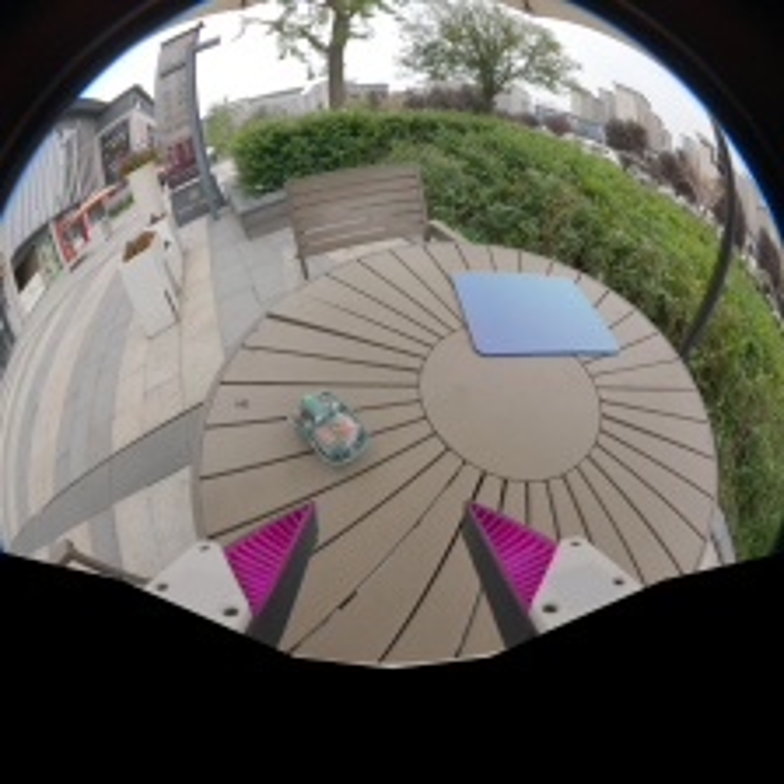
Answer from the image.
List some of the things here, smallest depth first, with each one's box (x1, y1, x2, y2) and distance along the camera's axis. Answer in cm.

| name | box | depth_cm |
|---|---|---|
| green transparent plastic container | [287, 392, 368, 466] | 30.4 |
| blue rectangular mat | [452, 270, 620, 354] | 44.4 |
| brown wooden bench | [284, 161, 462, 280] | 89.6 |
| white planter | [119, 234, 178, 336] | 145.2 |
| white planter | [147, 217, 186, 290] | 200.8 |
| gray sign pillar | [161, 38, 220, 224] | 310.0 |

